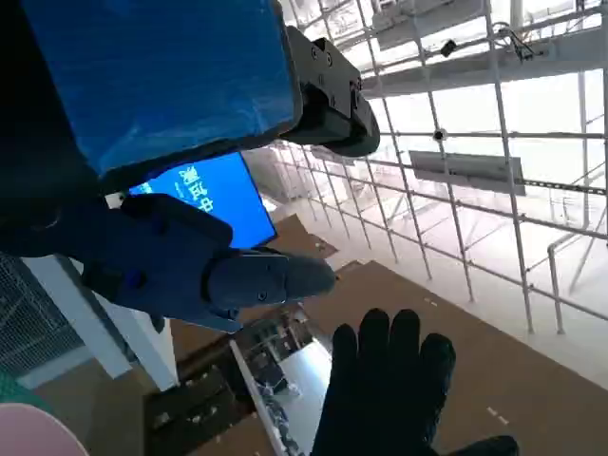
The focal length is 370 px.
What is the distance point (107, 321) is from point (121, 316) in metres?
0.061

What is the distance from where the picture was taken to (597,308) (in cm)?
253.1

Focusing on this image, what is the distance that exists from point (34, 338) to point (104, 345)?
11.56 inches

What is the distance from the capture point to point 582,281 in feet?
8.634

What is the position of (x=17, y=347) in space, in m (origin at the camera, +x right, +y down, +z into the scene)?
(-0.837, 0.343, 1.082)

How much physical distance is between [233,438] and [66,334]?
1.914 metres

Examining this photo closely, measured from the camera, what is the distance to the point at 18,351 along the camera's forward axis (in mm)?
1076

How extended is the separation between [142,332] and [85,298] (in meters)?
0.167

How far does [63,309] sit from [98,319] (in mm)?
85

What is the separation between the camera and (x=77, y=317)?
0.939 metres

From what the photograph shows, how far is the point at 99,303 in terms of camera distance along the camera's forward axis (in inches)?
37.75

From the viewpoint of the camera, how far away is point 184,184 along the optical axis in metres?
1.059

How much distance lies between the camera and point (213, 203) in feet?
3.649

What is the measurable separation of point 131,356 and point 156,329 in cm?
9.7

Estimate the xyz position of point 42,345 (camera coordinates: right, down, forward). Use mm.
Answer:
(-763, 337, 1080)

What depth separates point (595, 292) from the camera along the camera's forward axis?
2557mm

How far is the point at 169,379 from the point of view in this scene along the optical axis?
104.3 cm

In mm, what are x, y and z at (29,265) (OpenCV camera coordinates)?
(-641, 83, 866)
